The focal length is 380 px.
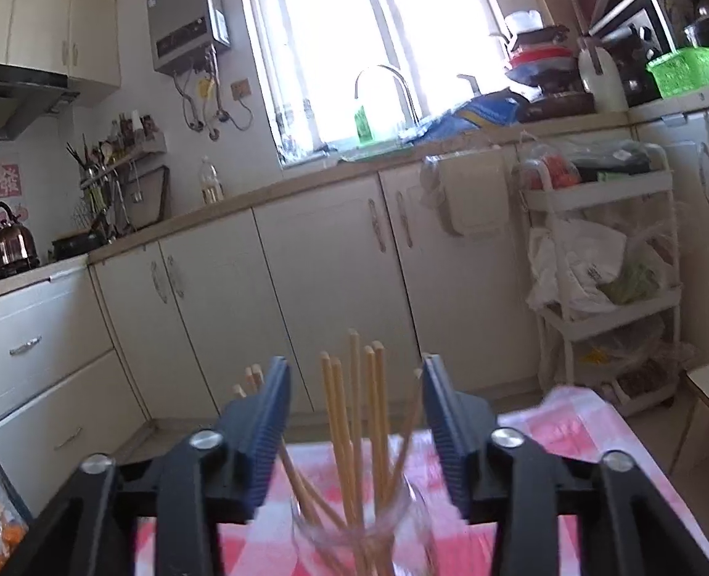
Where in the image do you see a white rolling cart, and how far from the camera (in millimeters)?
(608, 287), 681 millimeters

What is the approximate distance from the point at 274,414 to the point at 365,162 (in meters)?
0.90

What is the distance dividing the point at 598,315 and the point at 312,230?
2.414 feet

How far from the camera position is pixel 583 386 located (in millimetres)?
789

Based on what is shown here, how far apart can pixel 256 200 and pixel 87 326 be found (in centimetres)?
81.0

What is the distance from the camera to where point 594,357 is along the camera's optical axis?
0.77m

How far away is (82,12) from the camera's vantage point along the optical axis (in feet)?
3.77

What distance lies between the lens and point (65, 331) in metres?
1.02

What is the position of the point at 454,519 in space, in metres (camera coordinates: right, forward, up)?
(0.082, 0.265, -0.193)

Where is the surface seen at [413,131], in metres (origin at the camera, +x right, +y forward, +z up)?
(0.179, 1.064, 0.471)

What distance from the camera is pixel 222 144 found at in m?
1.52

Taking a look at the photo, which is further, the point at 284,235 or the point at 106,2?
the point at 106,2

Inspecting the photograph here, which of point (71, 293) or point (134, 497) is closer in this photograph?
point (134, 497)

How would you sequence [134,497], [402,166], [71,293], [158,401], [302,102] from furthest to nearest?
[302,102]
[158,401]
[71,293]
[402,166]
[134,497]

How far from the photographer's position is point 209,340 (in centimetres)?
115.5

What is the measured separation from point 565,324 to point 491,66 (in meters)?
1.20

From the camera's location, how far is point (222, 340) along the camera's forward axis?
1.14 m

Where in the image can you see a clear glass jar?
(364, 559)

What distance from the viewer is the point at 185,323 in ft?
3.80
